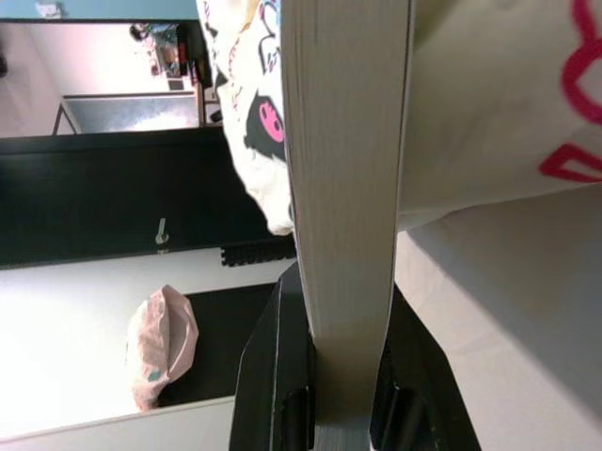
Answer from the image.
1. For this image, determine the depth of pixel (282,380). A rough figure will do. Tell me briefly.
About 6 cm.
2. Where along the depth axis is the page block at (343,188), counting from the camera? A rough figure will do. Answer in a sentence.
The camera is 6 cm from the page block at (343,188).
3. From the camera, how far is pixel (311,272)? A rough figure will do. Answer in a sentence.
It's 6 cm away.
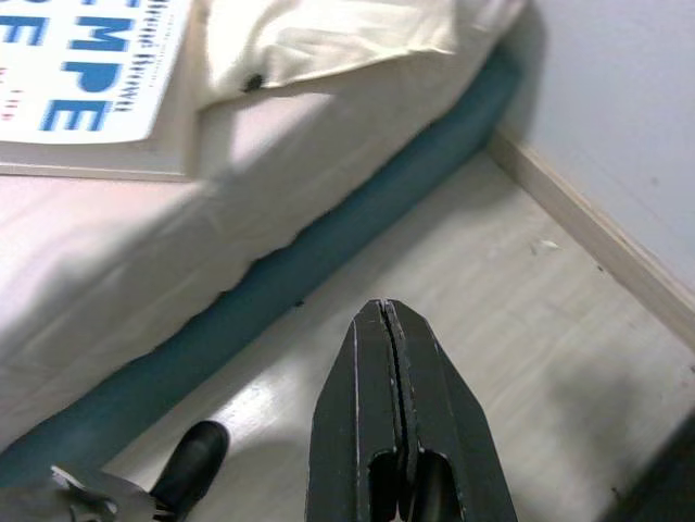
4. For this image, determine the depth of the pale floor at (489,283). A rough figure will do. Tell me briefly.
About 72 cm.
5. Where along the depth axis is pixel (23,305), counting from the camera? A rough figure will do. Answer in a sentence.
The camera is 32 cm from pixel (23,305).
6. From the camera, how far is pixel (73,164)? A rough figure will do. Answer in a sentence.
It's 32 cm away.
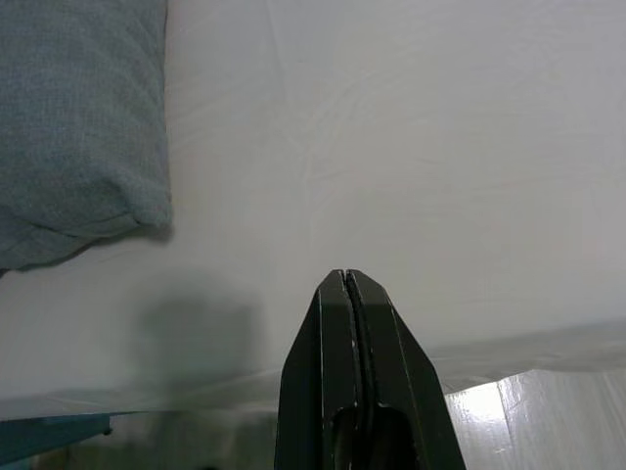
7. For this image, determine the depth of pixel (225,115). A rough figure will do. Tell me briefly.
About 38 cm.
8. Where along the depth axis is the pillow at (78,126), counting from the camera? A rough figure will do. Answer in a sentence.
The camera is 26 cm from the pillow at (78,126).
9. From the camera, how far is pixel (427,171)? A rough figure will do. Answer in a sentence.
It's 34 cm away.
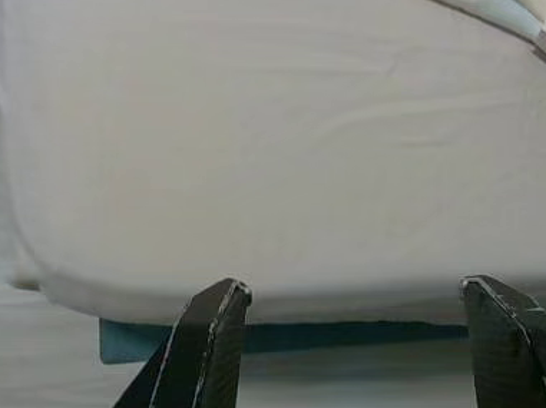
10. For this image, determine the depth of pixel (245,291). A rough figure will do. Tell me briefly.
About 11 cm.
11. Where along the depth axis is pixel (245,193), counting from the camera? A rough figure will do. Answer in a sentence.
The camera is 34 cm from pixel (245,193).
12. From the camera, how far is pixel (360,57)? A rough figure will do. Answer in a sentence.
It's 35 cm away.
